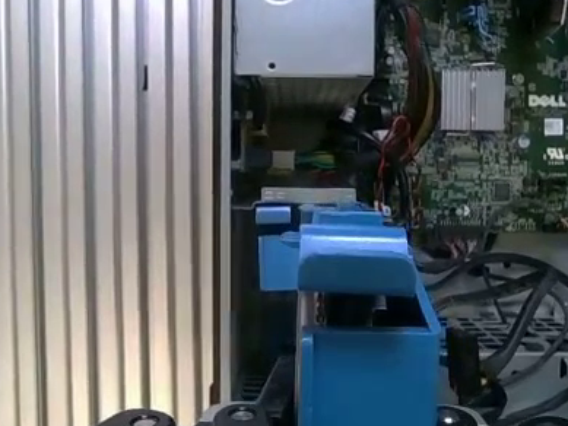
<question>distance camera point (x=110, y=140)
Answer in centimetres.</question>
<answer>41.3 centimetres</answer>
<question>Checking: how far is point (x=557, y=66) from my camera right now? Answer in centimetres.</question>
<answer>39.7 centimetres</answer>
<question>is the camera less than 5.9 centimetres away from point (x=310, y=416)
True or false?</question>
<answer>false</answer>
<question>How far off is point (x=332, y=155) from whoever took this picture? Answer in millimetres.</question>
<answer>349 millimetres</answer>
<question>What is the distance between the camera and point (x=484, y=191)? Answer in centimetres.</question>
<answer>40.3 centimetres</answer>
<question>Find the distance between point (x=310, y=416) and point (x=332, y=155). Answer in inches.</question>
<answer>10.2 inches</answer>
